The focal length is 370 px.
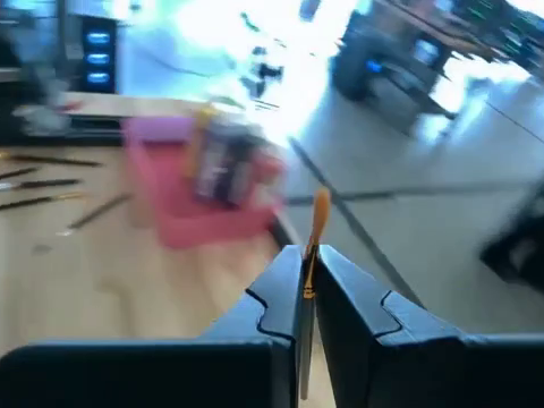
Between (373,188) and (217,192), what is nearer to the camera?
(217,192)

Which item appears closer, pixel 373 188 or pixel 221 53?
pixel 373 188

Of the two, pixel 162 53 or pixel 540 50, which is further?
pixel 540 50

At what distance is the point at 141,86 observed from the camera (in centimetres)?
245.7

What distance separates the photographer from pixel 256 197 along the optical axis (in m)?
0.54

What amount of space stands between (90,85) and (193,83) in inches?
31.00

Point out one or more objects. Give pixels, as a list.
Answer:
- thin paintbrush (313, 243)

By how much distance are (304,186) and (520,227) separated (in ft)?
4.25

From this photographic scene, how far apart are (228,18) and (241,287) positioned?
4.02m

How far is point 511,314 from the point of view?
6.145ft

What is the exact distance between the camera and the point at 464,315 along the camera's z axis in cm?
177.0

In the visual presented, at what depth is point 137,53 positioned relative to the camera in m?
2.82

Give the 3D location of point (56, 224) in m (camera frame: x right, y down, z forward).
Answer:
(-0.288, 0.028, 0.496)

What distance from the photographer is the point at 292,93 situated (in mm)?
3192

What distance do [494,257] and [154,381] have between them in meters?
2.57

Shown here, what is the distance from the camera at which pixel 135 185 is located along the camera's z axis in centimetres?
59.5

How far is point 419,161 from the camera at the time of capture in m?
2.89

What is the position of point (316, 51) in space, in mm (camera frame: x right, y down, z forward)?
(517, -1755, 4206)
